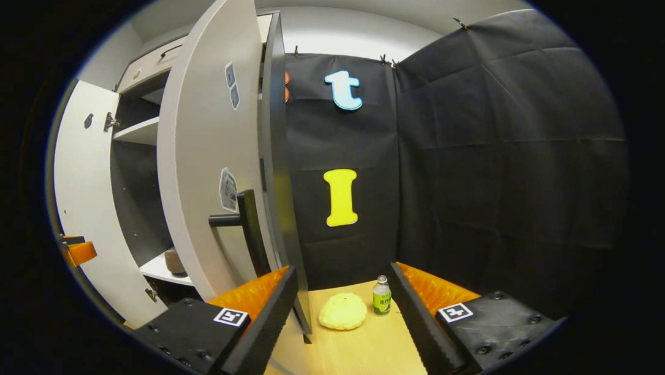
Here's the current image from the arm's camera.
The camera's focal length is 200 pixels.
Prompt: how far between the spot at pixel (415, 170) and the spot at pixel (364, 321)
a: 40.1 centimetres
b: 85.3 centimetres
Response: b: 85.3 centimetres

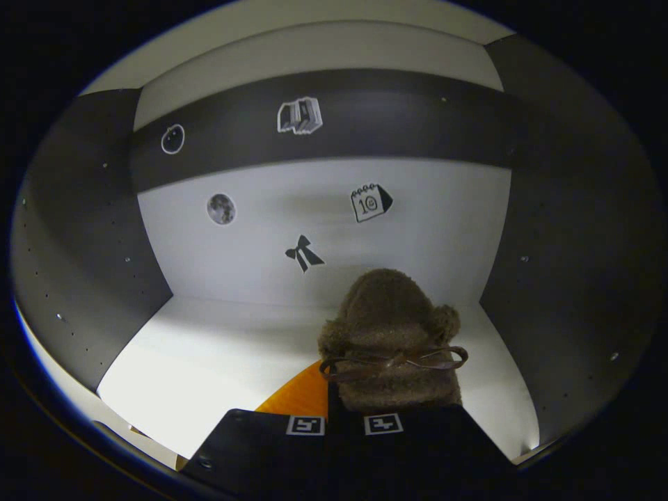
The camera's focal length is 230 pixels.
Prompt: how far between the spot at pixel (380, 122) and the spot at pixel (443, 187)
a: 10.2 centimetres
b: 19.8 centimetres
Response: a: 10.2 centimetres

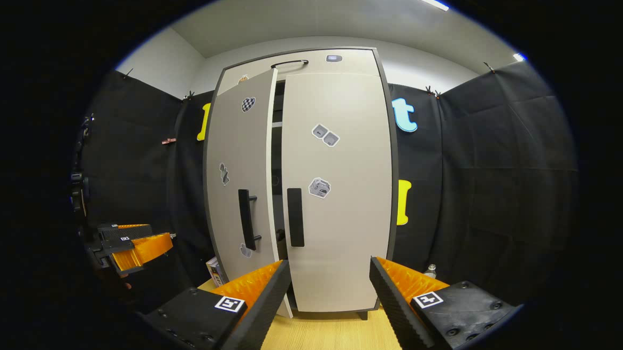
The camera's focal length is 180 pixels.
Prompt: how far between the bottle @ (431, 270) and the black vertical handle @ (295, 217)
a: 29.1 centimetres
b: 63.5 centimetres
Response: b: 63.5 centimetres

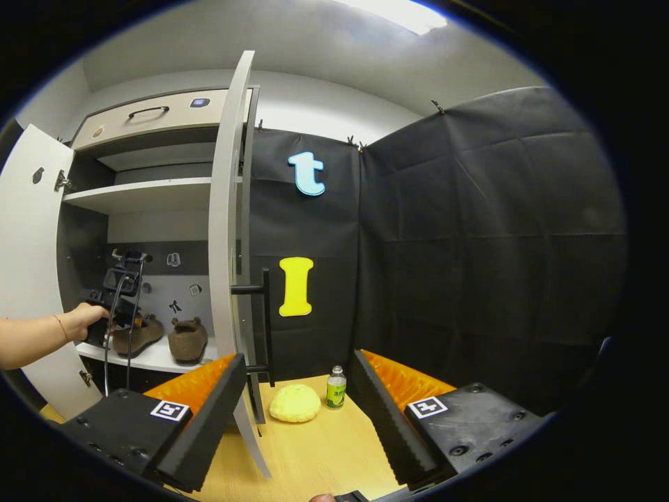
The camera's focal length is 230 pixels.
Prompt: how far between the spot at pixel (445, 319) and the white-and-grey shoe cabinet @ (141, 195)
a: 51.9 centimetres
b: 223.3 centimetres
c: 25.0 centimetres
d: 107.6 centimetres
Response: d: 107.6 centimetres

